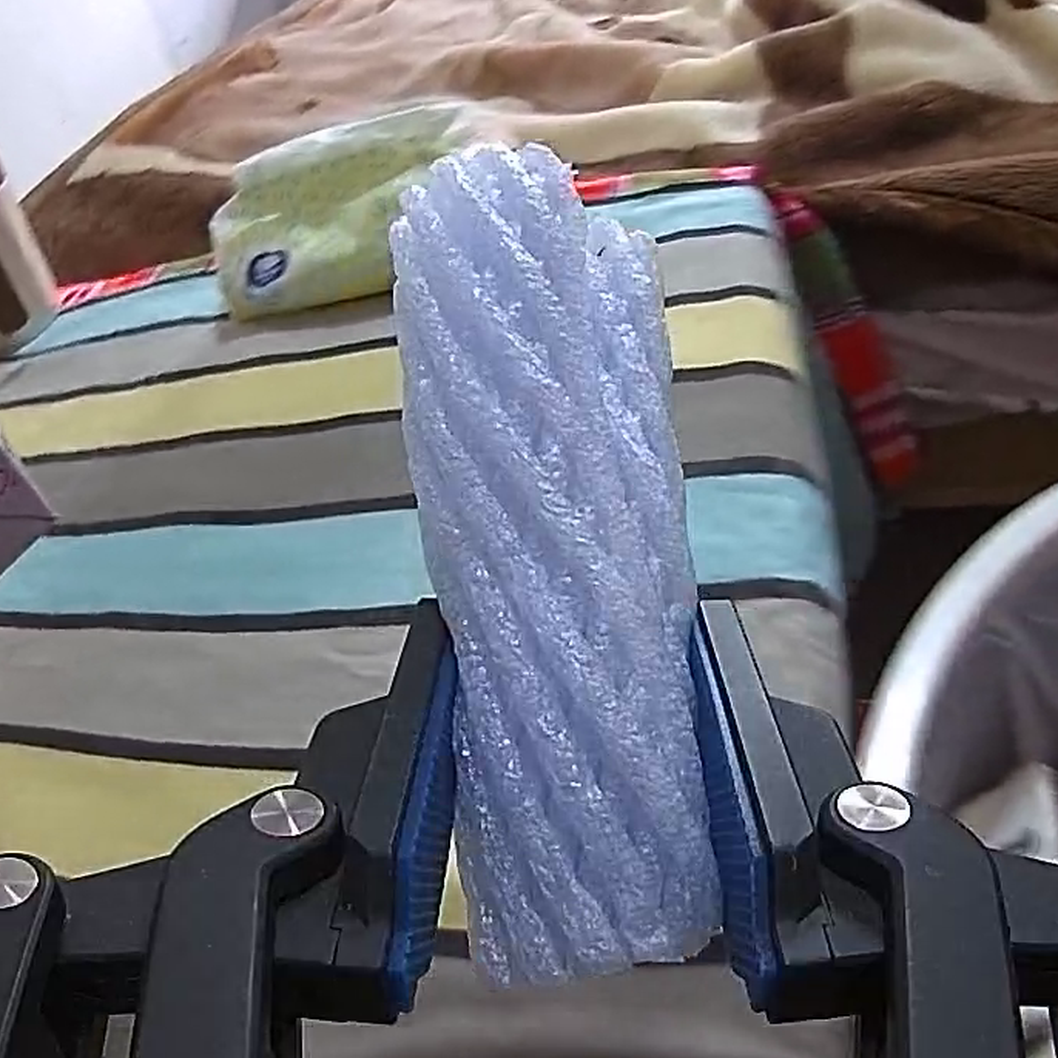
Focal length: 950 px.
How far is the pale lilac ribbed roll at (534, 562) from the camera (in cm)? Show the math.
Physical size ≈ 3.0 cm
Edges: (430, 574), (686, 545)
Size in the image = √((686 − 430)² + (574 − 545)²) = 258 px
Distance from the camera = focal length × physical size / size in the image = 950 × 3.0 / 258 = 11.0 cm
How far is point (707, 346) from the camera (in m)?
0.35
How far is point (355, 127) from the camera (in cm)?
44.1
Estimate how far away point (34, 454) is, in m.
0.41
